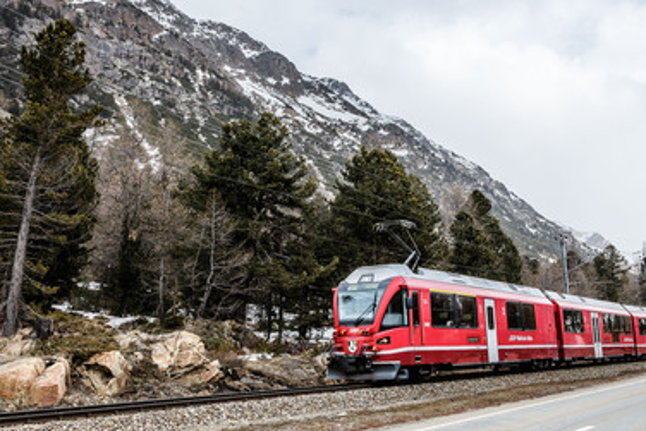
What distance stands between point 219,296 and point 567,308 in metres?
19.4

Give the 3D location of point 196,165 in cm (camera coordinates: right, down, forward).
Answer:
(-750, -299, 3524)

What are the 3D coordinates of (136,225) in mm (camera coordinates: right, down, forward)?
(-11158, 573, 35885)

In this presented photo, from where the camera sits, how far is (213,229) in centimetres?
3189

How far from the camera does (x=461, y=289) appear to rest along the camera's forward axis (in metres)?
22.5

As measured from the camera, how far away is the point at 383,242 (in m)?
40.2

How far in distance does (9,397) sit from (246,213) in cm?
1914

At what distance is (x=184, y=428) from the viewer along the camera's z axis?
11477 millimetres

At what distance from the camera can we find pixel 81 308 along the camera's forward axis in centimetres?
3985

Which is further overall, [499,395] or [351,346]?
[351,346]

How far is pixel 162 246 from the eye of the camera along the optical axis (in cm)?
3299

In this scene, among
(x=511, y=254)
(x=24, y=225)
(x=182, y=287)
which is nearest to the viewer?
(x=24, y=225)

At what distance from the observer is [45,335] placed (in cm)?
2363

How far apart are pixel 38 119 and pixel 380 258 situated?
2330 cm

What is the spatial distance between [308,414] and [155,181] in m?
30.6

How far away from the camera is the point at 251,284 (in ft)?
116

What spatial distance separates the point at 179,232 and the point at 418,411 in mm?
22513

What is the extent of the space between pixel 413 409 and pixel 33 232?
19855 mm

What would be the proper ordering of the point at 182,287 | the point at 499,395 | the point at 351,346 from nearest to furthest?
the point at 499,395, the point at 351,346, the point at 182,287

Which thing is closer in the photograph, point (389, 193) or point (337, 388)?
point (337, 388)

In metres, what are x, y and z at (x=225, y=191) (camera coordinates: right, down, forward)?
(-5.57, -1.42, 34.22)

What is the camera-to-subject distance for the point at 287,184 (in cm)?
3497

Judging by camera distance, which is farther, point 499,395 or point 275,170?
point 275,170
